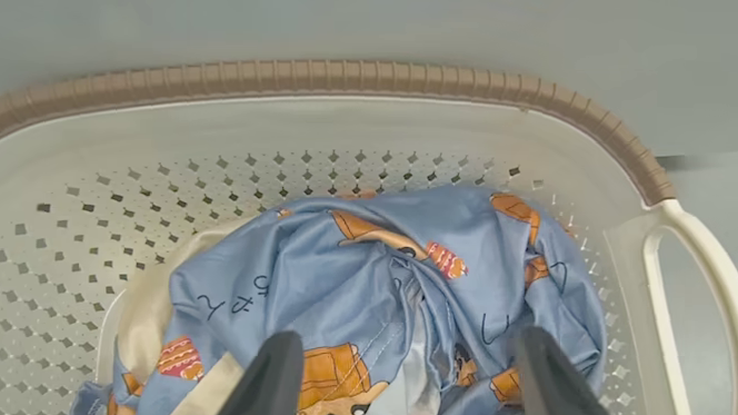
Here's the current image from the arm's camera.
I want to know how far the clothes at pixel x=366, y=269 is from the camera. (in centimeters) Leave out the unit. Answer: 24.0
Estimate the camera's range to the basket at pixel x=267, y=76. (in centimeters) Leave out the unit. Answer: 20.8
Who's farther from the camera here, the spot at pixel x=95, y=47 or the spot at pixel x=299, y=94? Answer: spot at pixel x=299, y=94
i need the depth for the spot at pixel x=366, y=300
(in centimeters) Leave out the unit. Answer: 23.7
